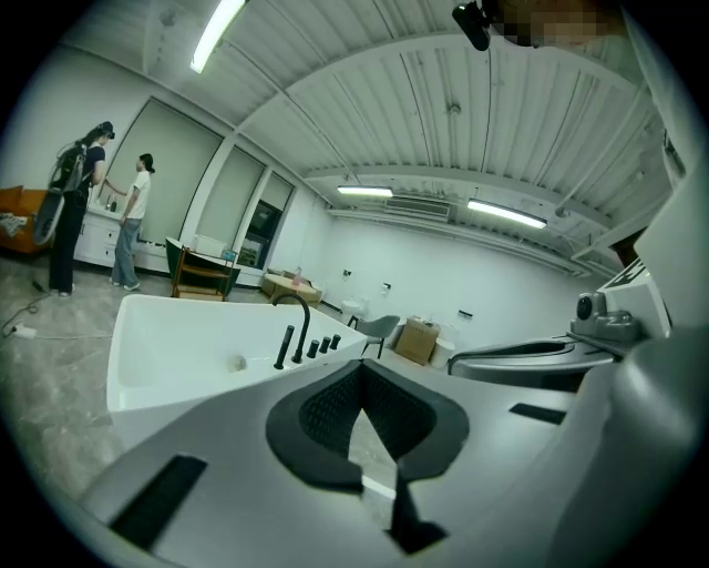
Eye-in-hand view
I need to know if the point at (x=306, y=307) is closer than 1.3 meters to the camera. yes
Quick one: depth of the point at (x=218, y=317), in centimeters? 86.3 centimeters
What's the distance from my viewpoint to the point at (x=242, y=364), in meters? 0.947 meters
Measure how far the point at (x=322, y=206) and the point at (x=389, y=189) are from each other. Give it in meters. 2.218 meters
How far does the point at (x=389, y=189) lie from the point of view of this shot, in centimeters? 243.9 centimeters
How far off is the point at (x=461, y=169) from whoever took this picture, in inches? 67.7 inches
